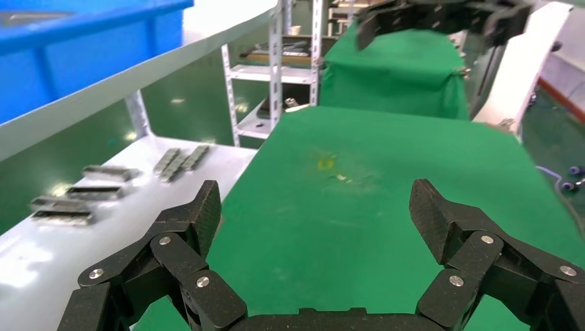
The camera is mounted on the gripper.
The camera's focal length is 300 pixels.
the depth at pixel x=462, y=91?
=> 46.2 inches
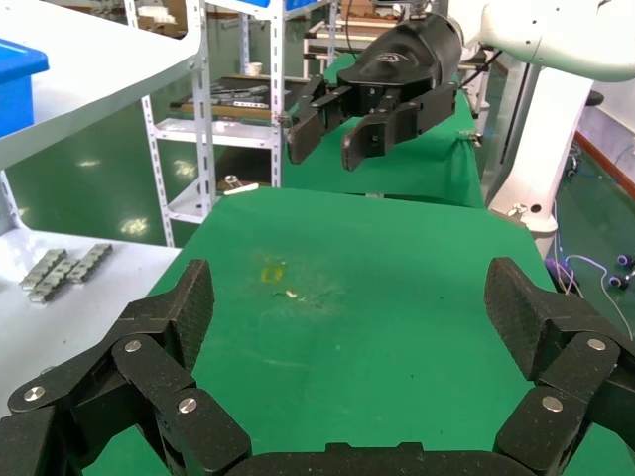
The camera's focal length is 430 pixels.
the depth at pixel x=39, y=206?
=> 94.0 inches
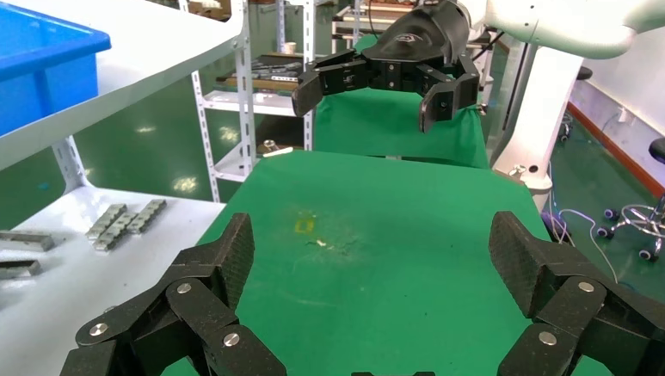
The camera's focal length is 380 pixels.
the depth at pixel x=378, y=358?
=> 17.3 inches
